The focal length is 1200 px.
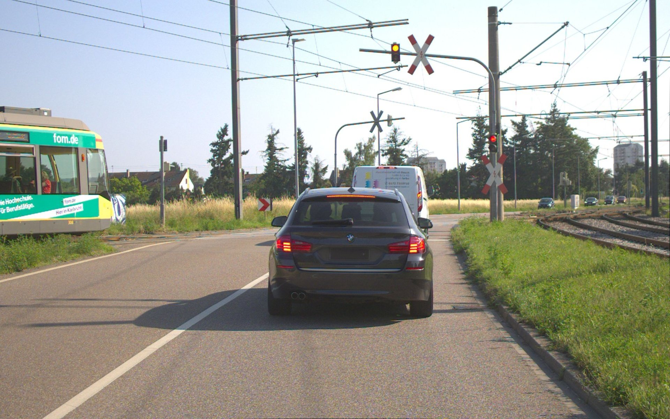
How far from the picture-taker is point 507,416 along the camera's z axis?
7915 mm

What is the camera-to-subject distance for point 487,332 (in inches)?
486

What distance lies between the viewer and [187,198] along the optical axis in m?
47.2

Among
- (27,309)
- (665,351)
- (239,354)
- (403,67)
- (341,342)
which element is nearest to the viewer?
(665,351)

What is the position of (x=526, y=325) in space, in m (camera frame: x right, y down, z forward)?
(2.00, 1.24, 12.35)

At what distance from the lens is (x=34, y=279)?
18.4m

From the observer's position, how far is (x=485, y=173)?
37248 mm

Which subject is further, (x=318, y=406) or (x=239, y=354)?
(x=239, y=354)

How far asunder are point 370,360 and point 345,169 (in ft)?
188

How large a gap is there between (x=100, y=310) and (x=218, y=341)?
312 centimetres

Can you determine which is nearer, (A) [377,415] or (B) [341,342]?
(A) [377,415]

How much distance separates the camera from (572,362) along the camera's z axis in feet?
32.0

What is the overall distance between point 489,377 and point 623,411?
207cm

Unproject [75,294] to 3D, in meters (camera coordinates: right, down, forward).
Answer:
(-3.47, 1.20, 16.12)

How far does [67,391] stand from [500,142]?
96.0ft

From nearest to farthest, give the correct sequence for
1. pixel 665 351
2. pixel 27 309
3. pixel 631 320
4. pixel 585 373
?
pixel 665 351
pixel 585 373
pixel 631 320
pixel 27 309

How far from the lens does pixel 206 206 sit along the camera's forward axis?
48234 millimetres

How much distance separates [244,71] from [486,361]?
37.8 metres

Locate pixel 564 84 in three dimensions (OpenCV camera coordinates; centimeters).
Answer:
(1306, -674, 6734)

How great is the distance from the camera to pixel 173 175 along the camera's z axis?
1630 inches

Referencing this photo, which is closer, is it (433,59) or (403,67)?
(433,59)

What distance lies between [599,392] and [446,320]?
5.32 m

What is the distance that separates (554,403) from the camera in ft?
27.4
